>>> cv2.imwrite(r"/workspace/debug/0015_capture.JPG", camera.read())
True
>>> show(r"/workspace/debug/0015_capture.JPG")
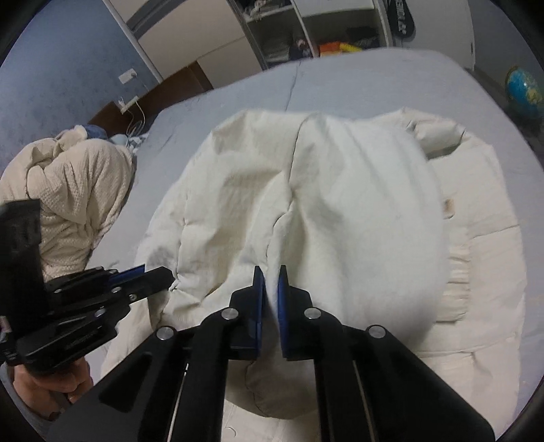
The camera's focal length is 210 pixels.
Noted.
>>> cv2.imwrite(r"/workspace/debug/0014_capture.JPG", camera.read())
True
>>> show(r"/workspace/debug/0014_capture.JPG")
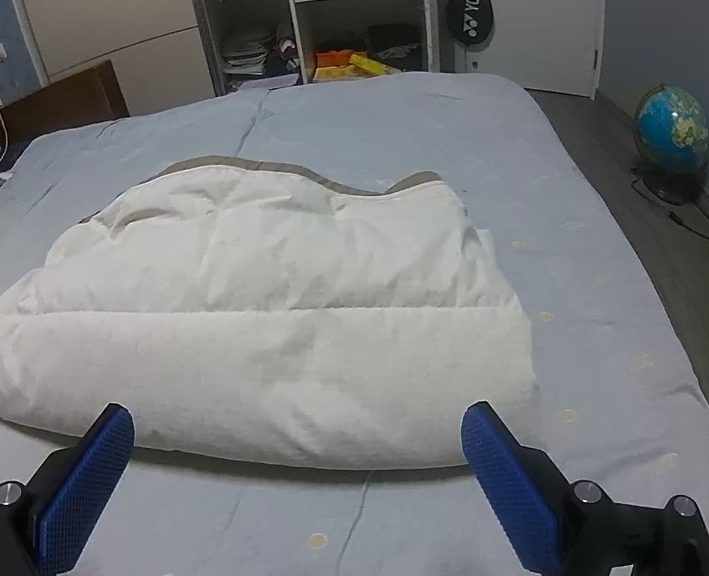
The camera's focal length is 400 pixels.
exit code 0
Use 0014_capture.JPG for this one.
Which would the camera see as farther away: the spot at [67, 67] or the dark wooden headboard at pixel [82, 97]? Probably the spot at [67, 67].
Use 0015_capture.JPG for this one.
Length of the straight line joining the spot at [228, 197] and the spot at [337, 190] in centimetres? Somewhere around 8.3cm.
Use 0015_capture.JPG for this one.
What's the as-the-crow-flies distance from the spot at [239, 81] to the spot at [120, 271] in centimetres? I'd say 88.6cm.
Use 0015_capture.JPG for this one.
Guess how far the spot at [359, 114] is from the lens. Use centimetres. It's roughly 35.8cm from the lens.
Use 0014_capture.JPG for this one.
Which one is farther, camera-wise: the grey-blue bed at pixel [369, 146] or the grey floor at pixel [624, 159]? I think the grey floor.
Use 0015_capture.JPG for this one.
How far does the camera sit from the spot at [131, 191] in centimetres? The depth is 64.0cm.
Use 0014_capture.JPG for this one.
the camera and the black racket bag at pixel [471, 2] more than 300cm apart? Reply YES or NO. NO
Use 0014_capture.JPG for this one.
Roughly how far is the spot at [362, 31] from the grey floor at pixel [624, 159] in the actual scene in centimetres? I get 134.0cm.
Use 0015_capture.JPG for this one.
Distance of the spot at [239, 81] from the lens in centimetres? 79.8cm.
